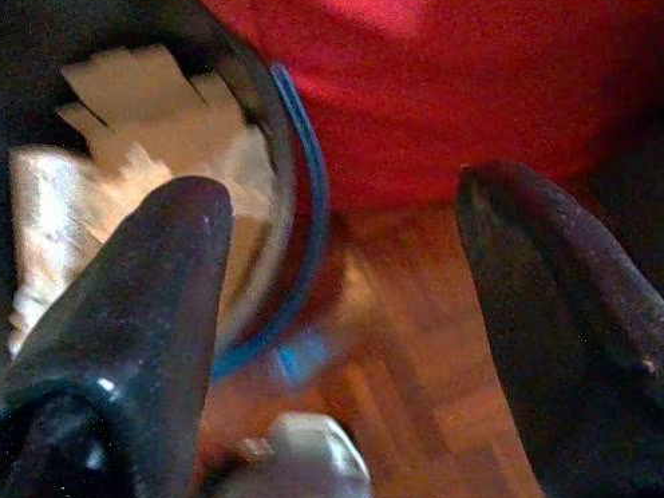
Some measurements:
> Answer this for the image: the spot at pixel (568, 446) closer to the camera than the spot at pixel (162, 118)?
yes
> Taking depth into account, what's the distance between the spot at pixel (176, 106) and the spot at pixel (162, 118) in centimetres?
1.7 cm
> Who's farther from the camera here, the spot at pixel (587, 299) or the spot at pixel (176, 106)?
the spot at pixel (176, 106)
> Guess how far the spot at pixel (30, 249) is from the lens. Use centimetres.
46.4 cm
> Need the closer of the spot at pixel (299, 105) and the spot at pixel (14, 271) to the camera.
the spot at pixel (299, 105)
